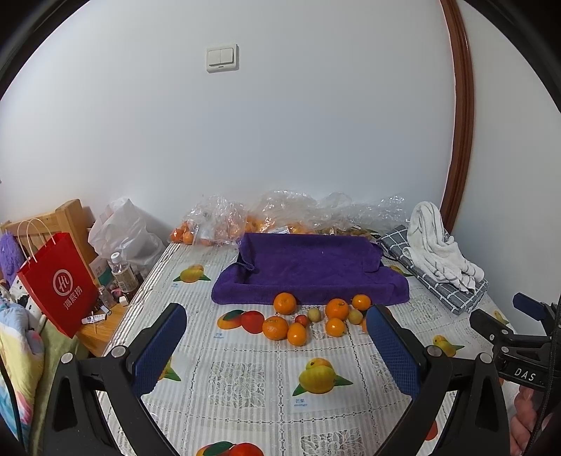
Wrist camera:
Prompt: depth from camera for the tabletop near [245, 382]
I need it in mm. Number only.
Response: 256

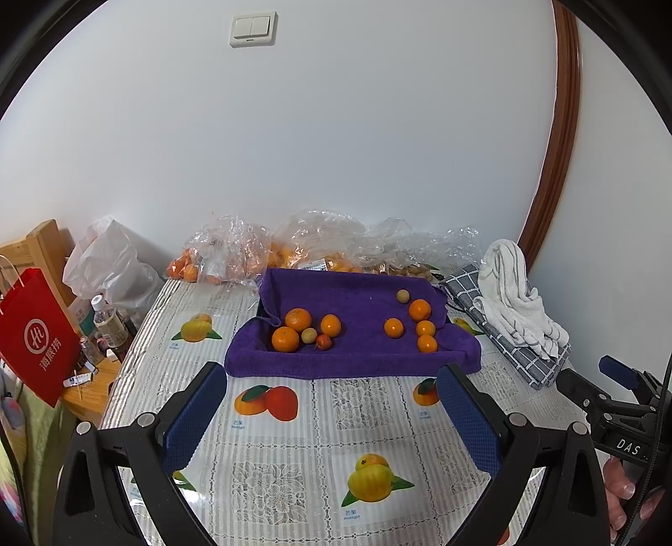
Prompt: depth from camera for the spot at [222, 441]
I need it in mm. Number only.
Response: 252

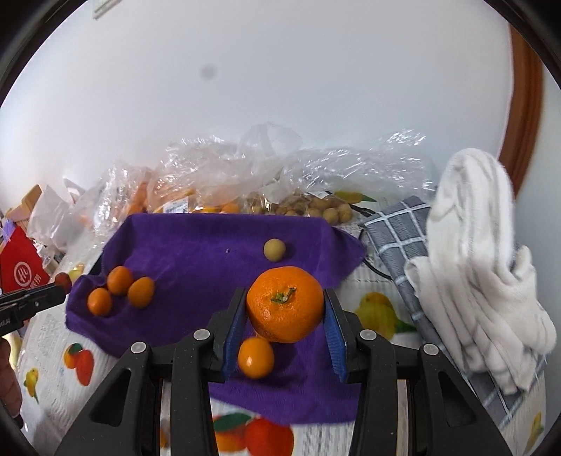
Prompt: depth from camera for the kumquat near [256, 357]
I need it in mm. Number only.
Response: 157

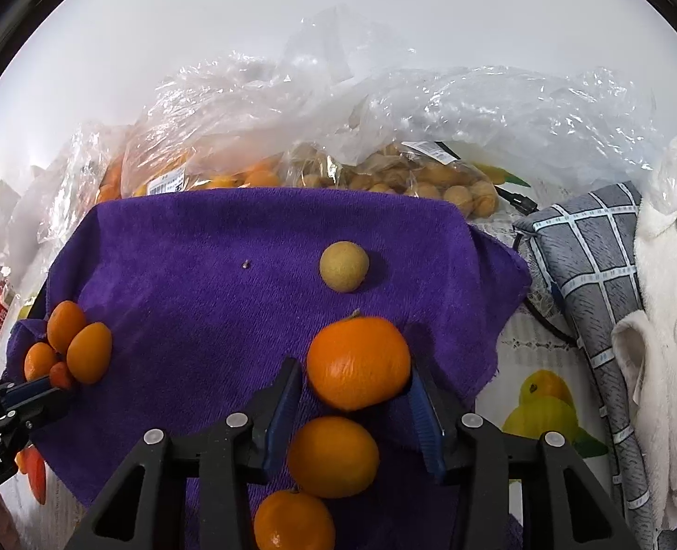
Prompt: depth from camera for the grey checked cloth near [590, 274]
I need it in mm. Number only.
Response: 115

